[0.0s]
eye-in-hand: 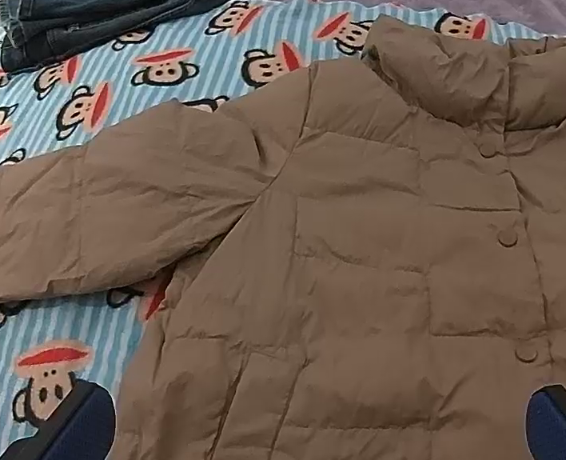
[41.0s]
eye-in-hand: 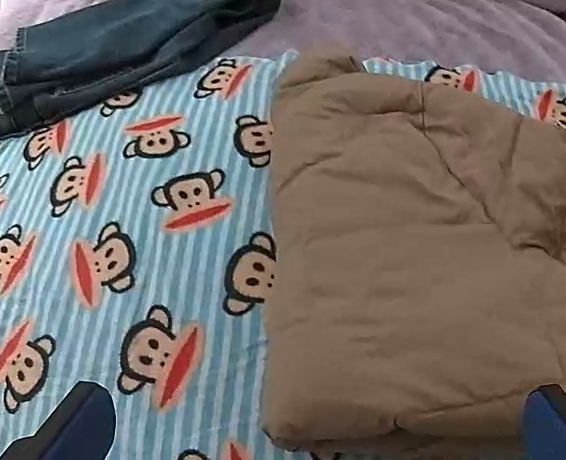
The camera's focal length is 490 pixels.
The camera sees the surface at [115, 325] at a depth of 448 millimeters.
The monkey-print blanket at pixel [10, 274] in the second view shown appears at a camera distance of 487 millimeters.
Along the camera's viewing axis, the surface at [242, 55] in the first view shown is 582 millimeters out.
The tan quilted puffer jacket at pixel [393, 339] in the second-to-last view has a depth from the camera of 342 millimeters.
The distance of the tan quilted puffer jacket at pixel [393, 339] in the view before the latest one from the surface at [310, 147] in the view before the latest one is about 196 millimeters.
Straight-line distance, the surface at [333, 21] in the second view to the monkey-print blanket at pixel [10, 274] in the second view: 582 millimeters.
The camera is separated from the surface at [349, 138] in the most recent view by 412 millimeters.
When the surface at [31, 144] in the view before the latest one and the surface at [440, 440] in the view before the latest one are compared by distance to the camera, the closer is the surface at [440, 440] in the view before the latest one.
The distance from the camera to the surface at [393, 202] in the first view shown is 419 millimeters.
